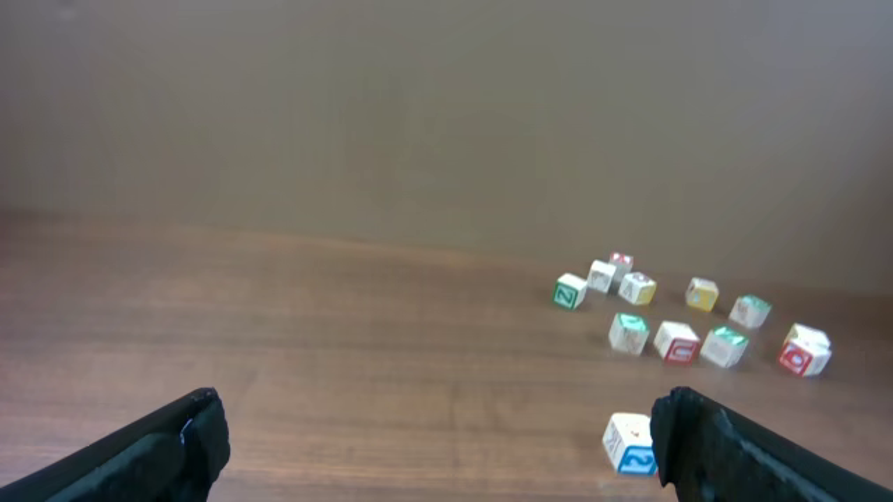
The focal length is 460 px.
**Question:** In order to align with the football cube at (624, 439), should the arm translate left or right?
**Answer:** Right.

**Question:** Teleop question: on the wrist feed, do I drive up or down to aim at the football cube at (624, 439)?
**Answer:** Down.

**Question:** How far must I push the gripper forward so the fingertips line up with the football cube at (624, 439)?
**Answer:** 6.4 in.

